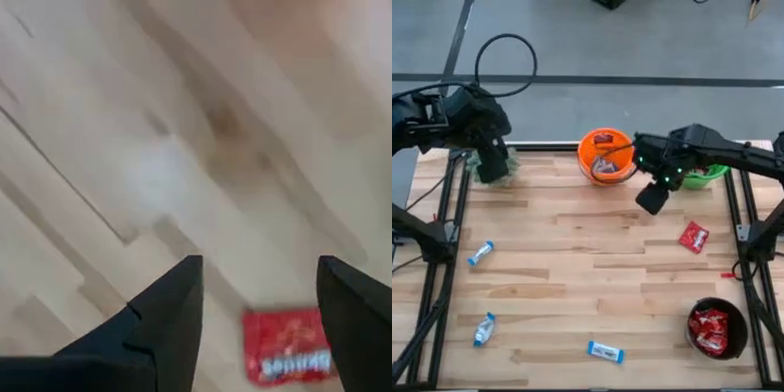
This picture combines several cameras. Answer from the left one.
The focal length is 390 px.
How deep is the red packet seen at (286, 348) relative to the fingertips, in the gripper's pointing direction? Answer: 165 millimetres.
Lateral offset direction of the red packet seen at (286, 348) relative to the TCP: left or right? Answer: Right.
